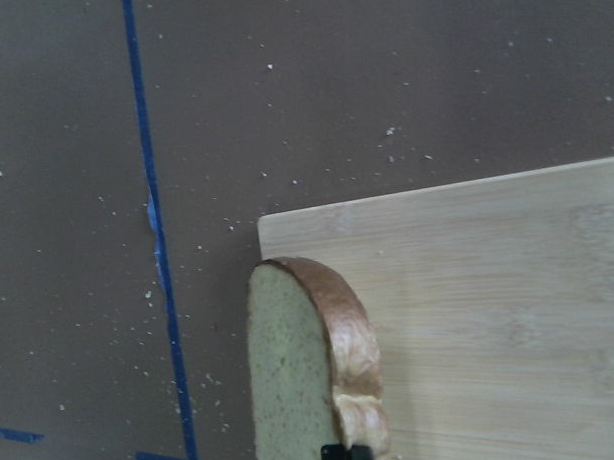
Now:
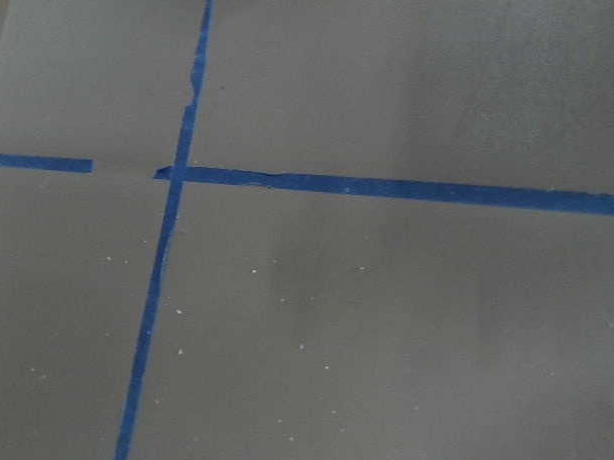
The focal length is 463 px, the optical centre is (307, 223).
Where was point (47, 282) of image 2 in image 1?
[54, 56]
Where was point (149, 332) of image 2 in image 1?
[136, 41]
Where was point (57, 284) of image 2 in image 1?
[62, 52]
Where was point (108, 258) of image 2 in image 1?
[89, 5]
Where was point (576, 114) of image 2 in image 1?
out of view
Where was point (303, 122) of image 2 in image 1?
out of view
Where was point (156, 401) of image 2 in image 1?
[158, 89]
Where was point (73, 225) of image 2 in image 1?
out of view
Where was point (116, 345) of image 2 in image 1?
[117, 68]
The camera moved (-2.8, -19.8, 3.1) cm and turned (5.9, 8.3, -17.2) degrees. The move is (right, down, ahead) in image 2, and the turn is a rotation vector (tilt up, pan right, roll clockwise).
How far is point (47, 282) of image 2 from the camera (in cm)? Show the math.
Same point in image 1: (54, 56)
Lens distortion: small
Without the rotation = (54, 56) rotated by (-5.9, -8.3, 17.2) degrees = (32, 16)
Disparity in y = 16 - 282 = -266 px
Pixels from centre = 16 - 223 = -207 px
Depth = (focal length * move down - pixels from centre * move ahead) / disparity = (463 * (-19.8) - (-207) * 3.1) / (-266) = (-9167.4 - (-641.7)) / (-266) = -8525.7 / (-266) = 32.1 cm
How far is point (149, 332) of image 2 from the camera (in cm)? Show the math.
Same point in image 1: (136, 41)
Lens distortion: small
Without the rotation = (136, 41) rotated by (-5.9, -8.3, 17.2) degrees = (122, 33)
Disparity in y = 33 - 332 = -299 px
Pixels from centre = 33 - 223 = -190 px
Depth = (focal length * move down - pixels from centre * move ahead) / disparity = (463 * (-19.8) - (-190) * 3.1) / (-299) = (-9167.4 - (-589)) / (-299) = -8578.4 / (-299) = 28.7 cm
